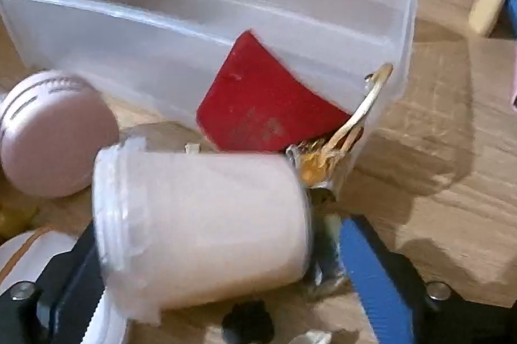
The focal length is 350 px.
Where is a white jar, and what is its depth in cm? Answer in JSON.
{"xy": [188, 228], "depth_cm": 10.0}
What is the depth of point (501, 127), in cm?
19.3
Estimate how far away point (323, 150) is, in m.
0.121
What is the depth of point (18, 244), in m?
0.120
